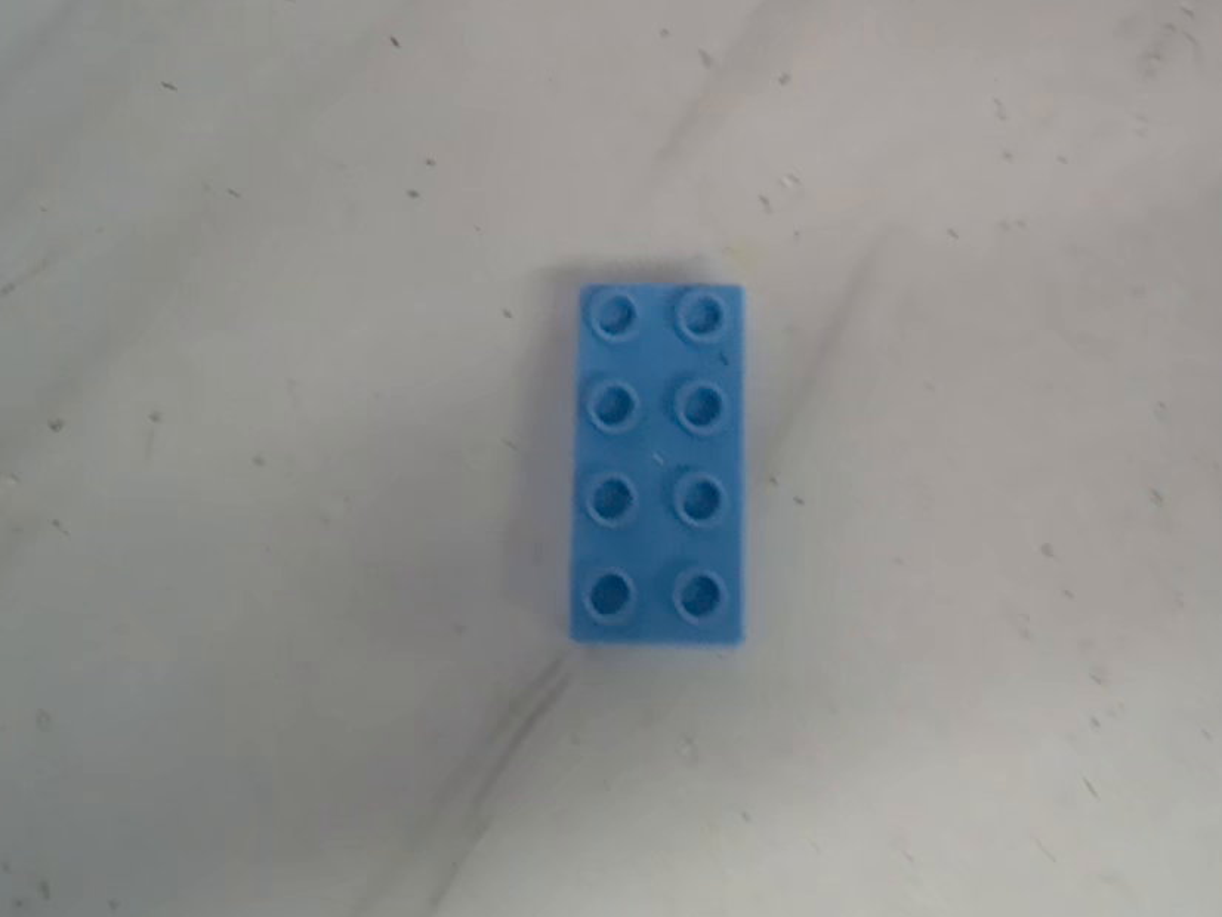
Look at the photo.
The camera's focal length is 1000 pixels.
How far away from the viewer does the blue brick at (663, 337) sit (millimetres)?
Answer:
Approximately 187 mm
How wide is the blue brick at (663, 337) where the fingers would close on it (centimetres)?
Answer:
Approximately 3 cm
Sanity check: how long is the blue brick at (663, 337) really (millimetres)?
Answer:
Approximately 63 mm
